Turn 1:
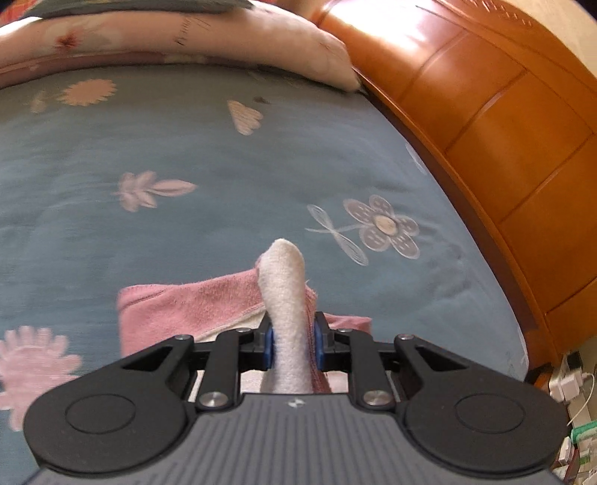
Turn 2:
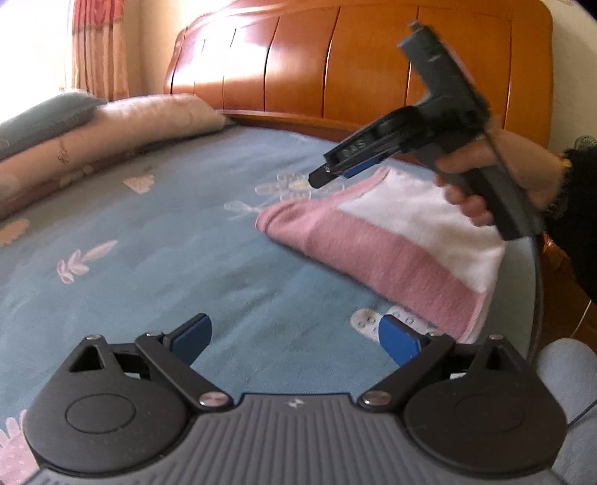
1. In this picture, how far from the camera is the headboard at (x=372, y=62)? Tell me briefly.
About 23.5 inches from the camera.
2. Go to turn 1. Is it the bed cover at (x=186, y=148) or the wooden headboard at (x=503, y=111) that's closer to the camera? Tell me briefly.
The bed cover, by the look of it.
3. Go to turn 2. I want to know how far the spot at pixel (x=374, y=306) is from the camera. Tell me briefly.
Estimated at 10.8 inches.
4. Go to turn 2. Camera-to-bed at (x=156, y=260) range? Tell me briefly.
It's roughly 13.2 inches from the lens.
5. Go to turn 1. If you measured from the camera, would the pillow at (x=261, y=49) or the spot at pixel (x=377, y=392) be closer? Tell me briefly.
The spot at pixel (x=377, y=392) is in front.
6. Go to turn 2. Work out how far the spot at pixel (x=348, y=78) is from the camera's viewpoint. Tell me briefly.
26.0 inches from the camera.
